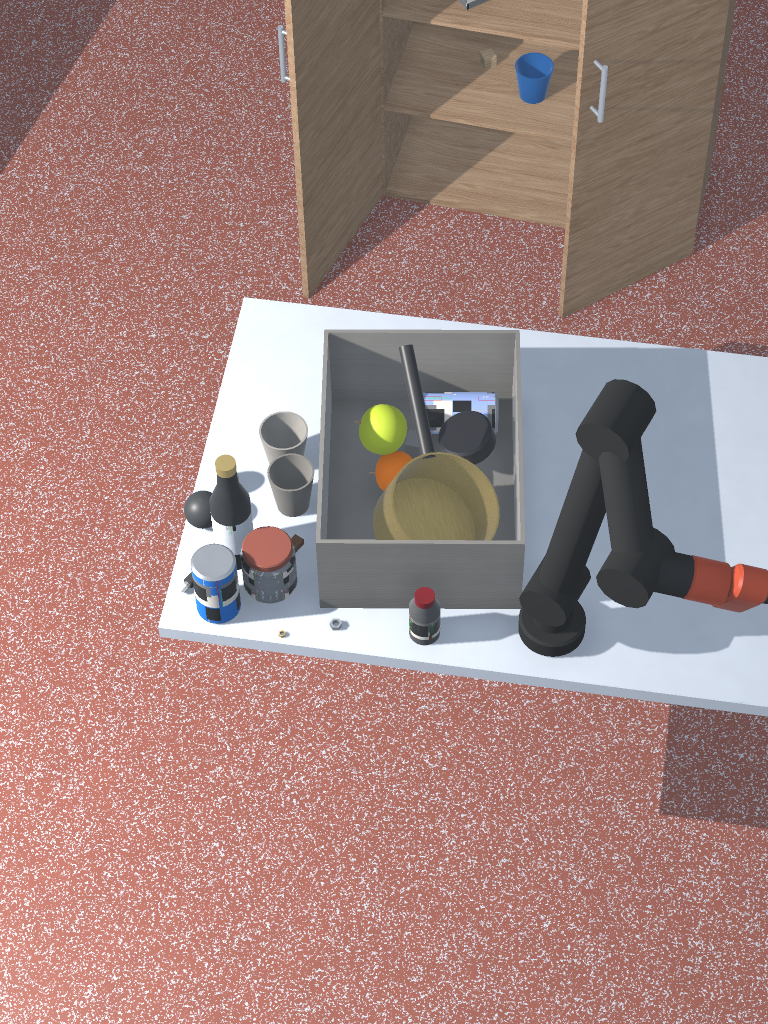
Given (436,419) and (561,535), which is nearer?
(561,535)

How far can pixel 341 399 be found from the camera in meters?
3.58

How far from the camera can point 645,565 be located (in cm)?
287.2

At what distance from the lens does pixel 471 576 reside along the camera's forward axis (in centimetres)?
327.9

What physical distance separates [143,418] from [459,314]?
27.76 inches

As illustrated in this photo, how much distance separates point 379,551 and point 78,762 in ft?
3.68

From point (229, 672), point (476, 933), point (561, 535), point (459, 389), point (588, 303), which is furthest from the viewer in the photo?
point (588, 303)

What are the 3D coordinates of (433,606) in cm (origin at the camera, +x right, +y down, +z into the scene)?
(7.2, 13.7, 325.3)

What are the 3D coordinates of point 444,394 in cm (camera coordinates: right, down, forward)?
(9.4, -18.3, 349.8)

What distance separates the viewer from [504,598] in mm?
3325

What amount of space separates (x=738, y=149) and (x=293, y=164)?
39.10 inches

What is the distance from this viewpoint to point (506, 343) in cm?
345.9

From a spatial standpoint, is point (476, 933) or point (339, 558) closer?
point (339, 558)

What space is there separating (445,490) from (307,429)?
0.766 feet

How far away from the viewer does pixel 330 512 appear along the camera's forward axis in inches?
135.89

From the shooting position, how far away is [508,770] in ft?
13.44

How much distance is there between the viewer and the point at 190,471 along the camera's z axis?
4.50m

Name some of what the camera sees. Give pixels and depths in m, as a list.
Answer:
- cup (291,483): 3.463 m
- can (468,436): 3.429 m
